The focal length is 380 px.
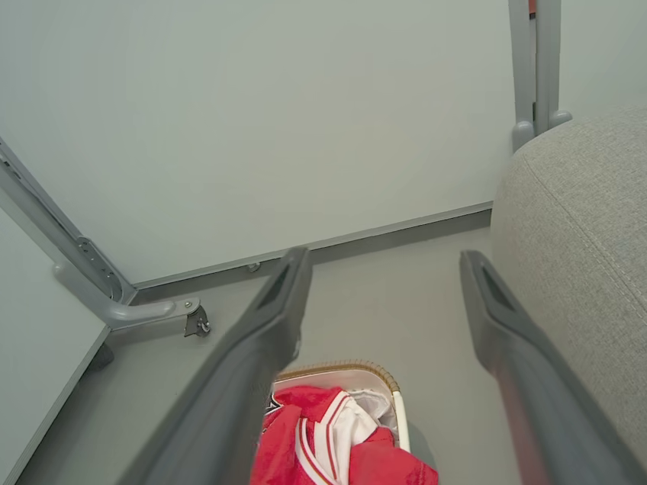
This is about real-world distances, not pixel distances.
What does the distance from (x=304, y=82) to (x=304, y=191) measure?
216 mm

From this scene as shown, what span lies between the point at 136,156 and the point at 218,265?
0.975 feet

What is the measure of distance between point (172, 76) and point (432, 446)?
0.722 m

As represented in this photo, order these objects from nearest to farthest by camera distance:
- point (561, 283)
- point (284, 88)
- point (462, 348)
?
point (561, 283) < point (462, 348) < point (284, 88)

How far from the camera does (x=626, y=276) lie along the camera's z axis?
23.7 centimetres

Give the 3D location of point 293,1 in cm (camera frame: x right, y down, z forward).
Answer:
(-4.8, -37.7, 57.9)

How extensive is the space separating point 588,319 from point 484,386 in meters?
0.326

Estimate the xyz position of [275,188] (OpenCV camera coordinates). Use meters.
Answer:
(-0.098, -0.110, 0.784)

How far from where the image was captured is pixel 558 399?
0.061 meters

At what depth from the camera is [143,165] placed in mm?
782

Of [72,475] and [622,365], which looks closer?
[622,365]

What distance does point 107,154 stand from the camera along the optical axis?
2.543 feet

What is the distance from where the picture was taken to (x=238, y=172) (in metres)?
0.771

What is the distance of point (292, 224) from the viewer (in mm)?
835

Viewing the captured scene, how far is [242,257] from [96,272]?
0.336m

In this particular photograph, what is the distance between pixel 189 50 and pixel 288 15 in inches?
7.04

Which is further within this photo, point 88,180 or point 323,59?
point 88,180

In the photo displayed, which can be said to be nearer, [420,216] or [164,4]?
[164,4]

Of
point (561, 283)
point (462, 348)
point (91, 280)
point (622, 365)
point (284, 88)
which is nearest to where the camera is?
point (622, 365)

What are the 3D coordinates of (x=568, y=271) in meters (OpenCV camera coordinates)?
(0.200, 0.025, 0.284)

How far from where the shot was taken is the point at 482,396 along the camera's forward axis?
53.0 centimetres

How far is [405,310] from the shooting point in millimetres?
708

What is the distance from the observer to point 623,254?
0.246 m
